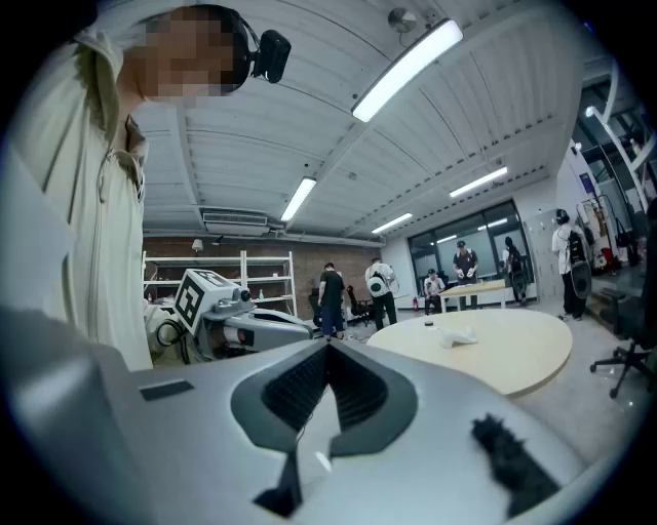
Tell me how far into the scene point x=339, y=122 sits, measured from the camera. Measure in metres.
1.47 m.
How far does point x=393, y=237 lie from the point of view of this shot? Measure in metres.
5.38 m.
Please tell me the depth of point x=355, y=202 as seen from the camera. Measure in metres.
3.34 m.
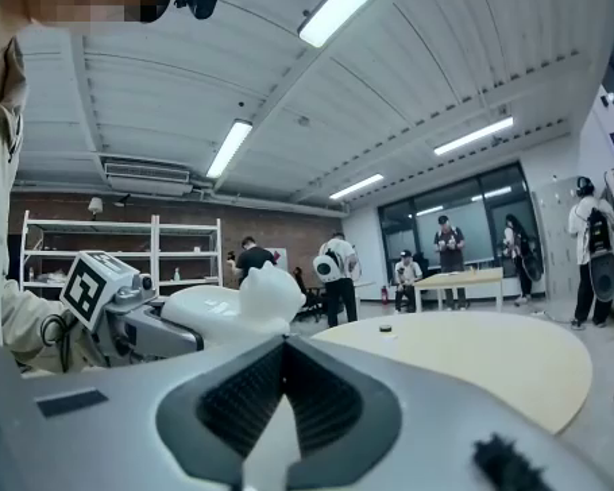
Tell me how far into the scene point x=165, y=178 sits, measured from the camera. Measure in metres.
2.58 m.
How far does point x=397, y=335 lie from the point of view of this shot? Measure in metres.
0.83 m.
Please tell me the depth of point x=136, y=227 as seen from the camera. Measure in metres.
2.42 m.
